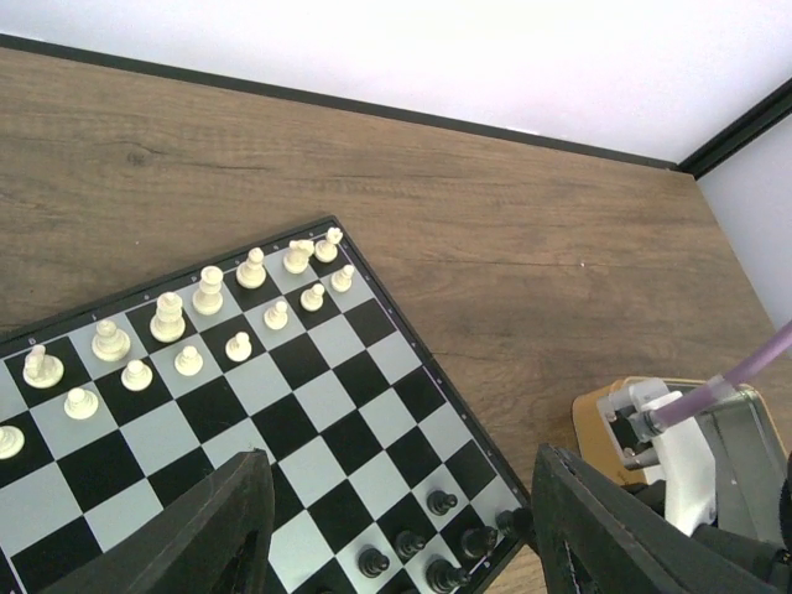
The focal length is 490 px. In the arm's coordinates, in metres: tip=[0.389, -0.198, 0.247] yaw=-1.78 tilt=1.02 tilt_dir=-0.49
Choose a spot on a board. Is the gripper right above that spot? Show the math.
Board: pixel (359, 420)
Going straight down, the gripper lands at: (245, 546)
Offset right in the picture ≈ 0.063 m
Offset up in the picture ≈ 0.078 m
Picture right, in the arm's axes = (cos(yaw), sin(yaw)) = (cos(-1.78), sin(-1.78)) = (-0.208, -0.978)
Picture up, in the arm's axes = (-sin(yaw), cos(yaw)) = (0.978, -0.208)
Move = offset right × picture right + offset up × picture up = 0.063 × (-0.208, -0.978) + 0.078 × (0.978, -0.208) = (0.063, -0.078) m
New position = tip + move = (0.389, -0.198) + (0.063, -0.078) = (0.452, -0.276) m
Length of the move = √(0.063² + (-0.078)²) = 0.100 m
Lined up (within 0.02 m)? 0.100 ≥ 0.02, so no
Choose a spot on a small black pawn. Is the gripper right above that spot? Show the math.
Small black pawn: pixel (373, 563)
Going straight down, the gripper lands at: (245, 546)
Offset right in the picture ≈ 0.073 m
Offset up in the picture ≈ -0.008 m
Picture right, in the arm's axes = (cos(yaw), sin(yaw)) = (cos(-1.78), sin(-1.78)) = (-0.208, -0.978)
Picture up, in the arm's axes = (-sin(yaw), cos(yaw)) = (0.978, -0.208)
Move = offset right × picture right + offset up × picture up = 0.073 × (-0.208, -0.978) + (-0.008) × (0.978, -0.208) = (-0.023, -0.070) m
New position = tip + move = (0.389, -0.198) + (-0.023, -0.070) = (0.366, -0.268) m
Length of the move = √((-0.023)² + (-0.070)²) = 0.074 m
Lined up (within 0.02 m)? 0.074 ≥ 0.02, so no
